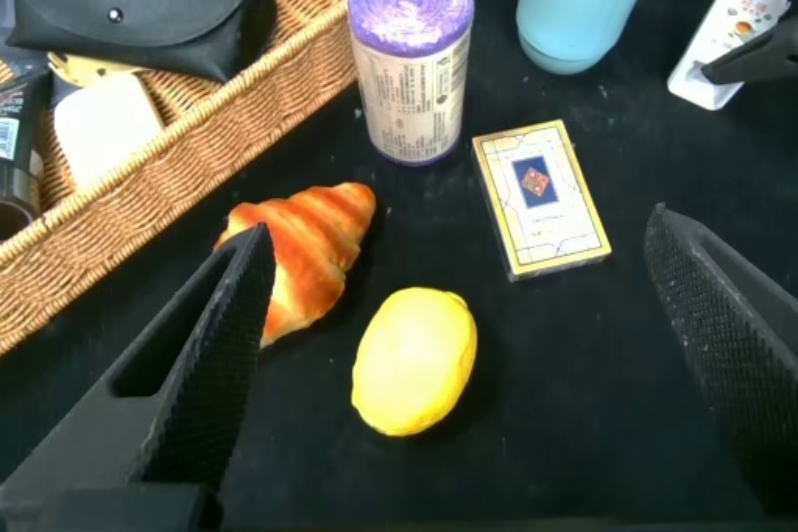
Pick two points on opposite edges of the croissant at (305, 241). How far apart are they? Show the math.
Real span ~ 6.6 cm
Opposite edges: (287, 200), (333, 304)
Span in the image = sqrt((333 - 287)**2 + (304 - 200)**2) = 114 px
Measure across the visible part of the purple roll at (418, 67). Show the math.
Real span ~ 5.9 cm
Opposite edges: (357, 67), (466, 67)
Span in the image = 466 - 357 = 109 px
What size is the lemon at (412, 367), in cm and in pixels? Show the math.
Real span ~ 7.3 cm
Opposite edges: (396, 435), (431, 291)
Span in the image = sqrt((431 - 396)**2 + (435 - 291)**2) = 148 px
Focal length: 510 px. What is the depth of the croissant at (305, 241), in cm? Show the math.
Depth = focal length * real span / span in the image = 510 * 6.6 / 114 = 29.5 cm
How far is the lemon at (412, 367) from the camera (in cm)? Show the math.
Depth = focal length * real span / span in the image = 510 * 7.3 / 148 = 25.2 cm
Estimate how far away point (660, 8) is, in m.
0.391
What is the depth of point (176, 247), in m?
0.329
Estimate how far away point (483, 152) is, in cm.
32.8
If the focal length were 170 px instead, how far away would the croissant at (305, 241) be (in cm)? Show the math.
Depth = focal length * real span / span in the image = 170 * 6.6 / 114 = 9.8 cm
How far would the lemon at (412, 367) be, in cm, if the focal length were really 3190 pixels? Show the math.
Depth = focal length * real span / span in the image = 3190 * 7.3 / 148 = 157.3 cm
